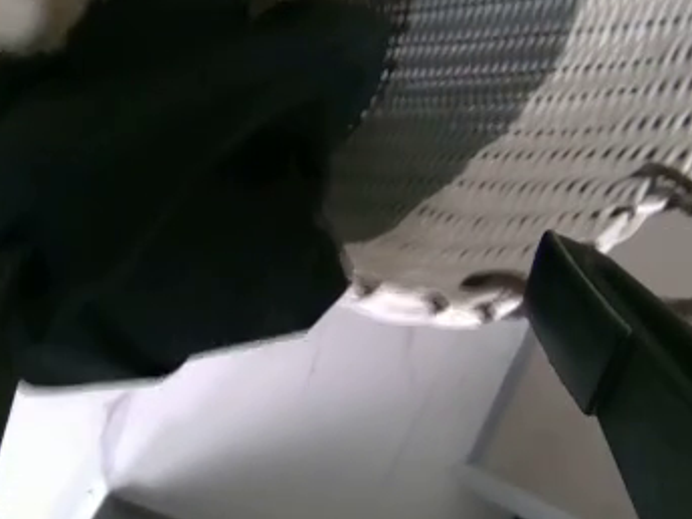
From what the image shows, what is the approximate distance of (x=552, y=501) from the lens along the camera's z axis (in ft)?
3.32

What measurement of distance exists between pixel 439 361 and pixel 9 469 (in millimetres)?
615

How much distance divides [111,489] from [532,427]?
66.1 centimetres

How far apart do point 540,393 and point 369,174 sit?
693 mm

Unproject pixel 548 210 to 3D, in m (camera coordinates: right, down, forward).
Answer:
(0.107, -0.027, 0.376)

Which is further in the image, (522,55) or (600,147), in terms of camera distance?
(522,55)

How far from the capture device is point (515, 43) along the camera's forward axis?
542mm

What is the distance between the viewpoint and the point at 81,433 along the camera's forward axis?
0.64 metres

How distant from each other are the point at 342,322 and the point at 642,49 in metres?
0.48

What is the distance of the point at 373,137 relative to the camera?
55.9cm

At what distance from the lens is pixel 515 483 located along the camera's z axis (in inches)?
41.12

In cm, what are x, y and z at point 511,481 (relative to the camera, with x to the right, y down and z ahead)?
(25.0, 34.4, 104.9)

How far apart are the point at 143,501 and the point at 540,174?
55.8 centimetres

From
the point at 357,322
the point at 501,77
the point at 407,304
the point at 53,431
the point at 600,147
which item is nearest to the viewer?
the point at 407,304

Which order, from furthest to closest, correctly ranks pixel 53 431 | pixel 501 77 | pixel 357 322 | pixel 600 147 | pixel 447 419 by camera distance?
pixel 447 419 > pixel 357 322 > pixel 53 431 > pixel 501 77 > pixel 600 147

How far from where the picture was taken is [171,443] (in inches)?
28.29

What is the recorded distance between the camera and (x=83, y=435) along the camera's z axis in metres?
0.65

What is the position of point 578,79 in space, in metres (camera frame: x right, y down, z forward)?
(0.159, -0.125, 0.486)

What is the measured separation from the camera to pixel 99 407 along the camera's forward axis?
65.1 centimetres

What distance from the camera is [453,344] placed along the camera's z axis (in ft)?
3.30

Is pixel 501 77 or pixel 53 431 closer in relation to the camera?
pixel 501 77

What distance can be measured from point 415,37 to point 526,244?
32.5cm

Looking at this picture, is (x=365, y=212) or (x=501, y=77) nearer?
(x=365, y=212)
